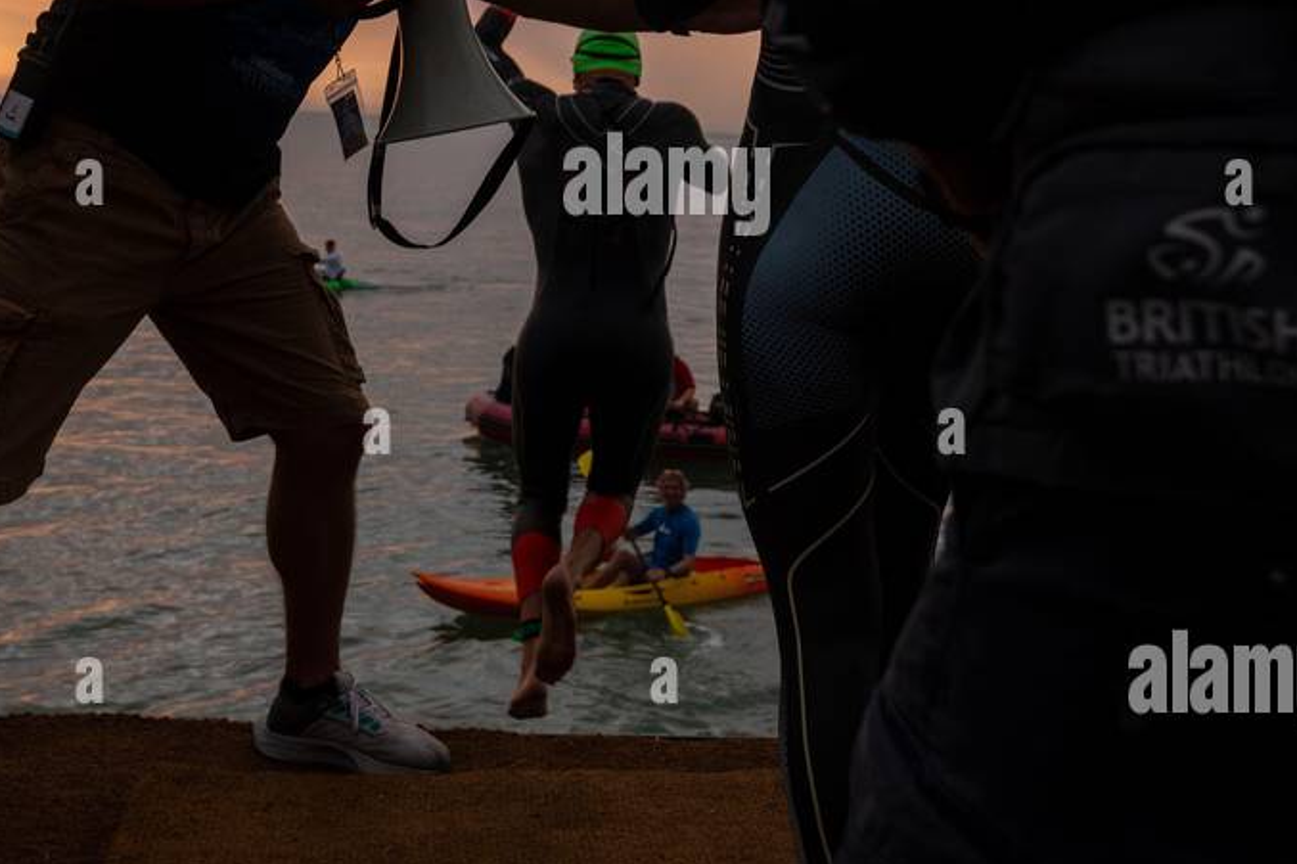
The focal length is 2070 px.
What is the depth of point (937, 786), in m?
1.14
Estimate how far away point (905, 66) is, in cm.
122.2
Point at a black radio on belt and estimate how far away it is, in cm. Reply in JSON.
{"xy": [33, 75], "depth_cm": 280.3}
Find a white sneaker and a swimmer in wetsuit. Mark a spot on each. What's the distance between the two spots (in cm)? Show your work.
White sneaker: at (347, 732), depth ≈ 322.6 cm
Swimmer in wetsuit: at (815, 349), depth ≈ 199.7 cm
Gap in the image plane ≈ 90.8 cm
Depth gap = 322.6 - 199.7 = 122.9 cm
Distance = √(gap in the image plane² + depth gap²) = √(90.8² + 122.9²) = 152.8 cm
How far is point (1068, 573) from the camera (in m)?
1.12
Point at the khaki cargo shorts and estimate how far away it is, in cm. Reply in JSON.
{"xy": [91, 303], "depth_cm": 278.2}
